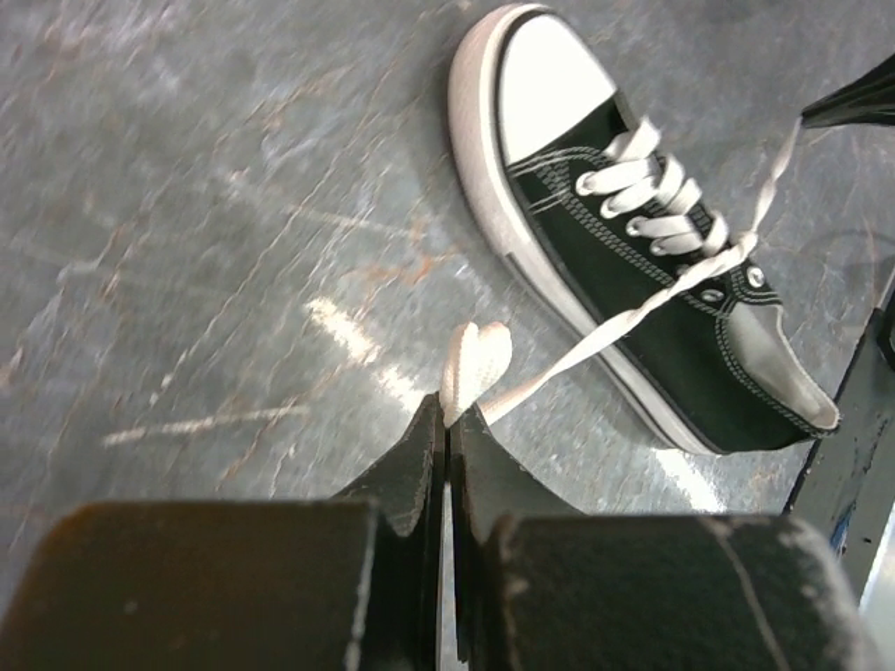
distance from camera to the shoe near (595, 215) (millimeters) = 243
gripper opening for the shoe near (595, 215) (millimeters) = 82
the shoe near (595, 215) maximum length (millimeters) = 247
